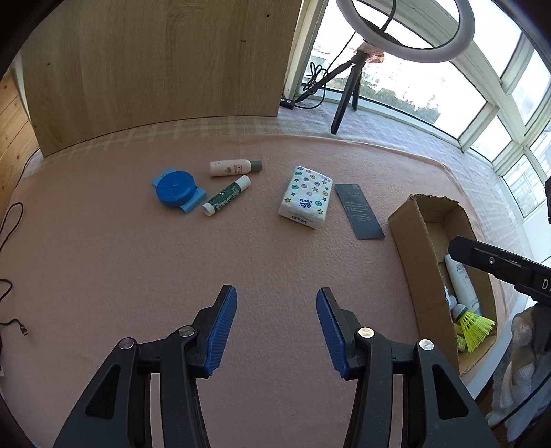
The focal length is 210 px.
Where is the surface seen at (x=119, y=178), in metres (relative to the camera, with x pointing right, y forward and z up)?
(-0.235, 0.244, 0.085)

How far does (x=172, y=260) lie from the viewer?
0.211 meters

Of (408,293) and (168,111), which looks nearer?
(408,293)

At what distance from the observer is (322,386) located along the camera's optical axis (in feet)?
0.586

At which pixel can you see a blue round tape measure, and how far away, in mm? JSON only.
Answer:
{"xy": [175, 191], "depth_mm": 229}

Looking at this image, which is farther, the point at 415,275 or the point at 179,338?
the point at 415,275

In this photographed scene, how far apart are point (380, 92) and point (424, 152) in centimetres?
22.6

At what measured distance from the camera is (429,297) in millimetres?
210

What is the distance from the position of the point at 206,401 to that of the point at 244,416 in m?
0.040

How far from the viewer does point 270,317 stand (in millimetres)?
206

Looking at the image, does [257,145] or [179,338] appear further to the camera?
[257,145]

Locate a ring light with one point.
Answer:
(403, 31)

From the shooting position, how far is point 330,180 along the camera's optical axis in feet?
0.909

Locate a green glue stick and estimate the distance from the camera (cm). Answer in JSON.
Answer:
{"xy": [226, 195], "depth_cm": 24.8}

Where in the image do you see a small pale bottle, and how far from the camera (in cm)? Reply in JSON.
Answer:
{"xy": [236, 168], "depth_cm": 27.0}

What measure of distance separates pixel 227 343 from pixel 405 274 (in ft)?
0.824

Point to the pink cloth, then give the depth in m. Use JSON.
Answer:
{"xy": [137, 275], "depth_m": 0.194}

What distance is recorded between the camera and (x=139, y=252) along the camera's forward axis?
20.6 cm

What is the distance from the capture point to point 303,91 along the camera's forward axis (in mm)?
406

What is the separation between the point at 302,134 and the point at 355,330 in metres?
0.367

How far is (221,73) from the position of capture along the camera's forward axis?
0.278m

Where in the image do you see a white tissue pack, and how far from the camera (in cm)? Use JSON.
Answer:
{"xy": [306, 196], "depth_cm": 25.1}

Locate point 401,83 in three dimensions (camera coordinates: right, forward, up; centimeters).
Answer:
(39.5, 46.0, 48.3)
